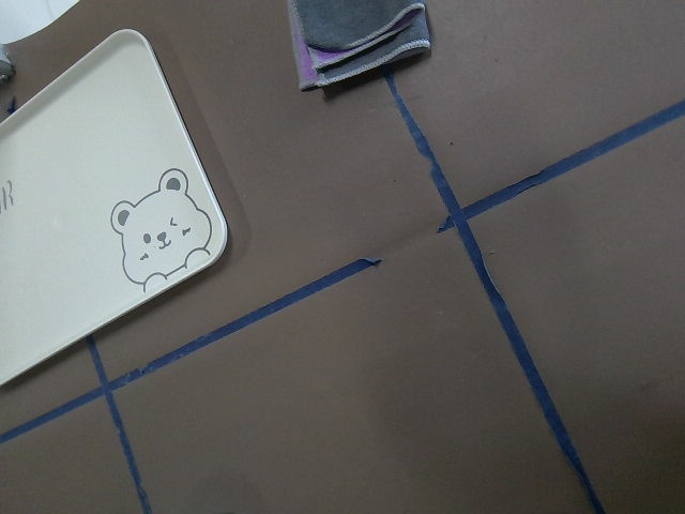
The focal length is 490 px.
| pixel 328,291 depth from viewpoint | 44 centimetres |
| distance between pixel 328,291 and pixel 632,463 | 26 centimetres |
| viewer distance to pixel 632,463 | 36 centimetres |
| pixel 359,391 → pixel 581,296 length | 19 centimetres |
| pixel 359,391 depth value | 42 centimetres |
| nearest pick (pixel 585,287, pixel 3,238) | pixel 585,287 |
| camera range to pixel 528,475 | 38 centimetres |
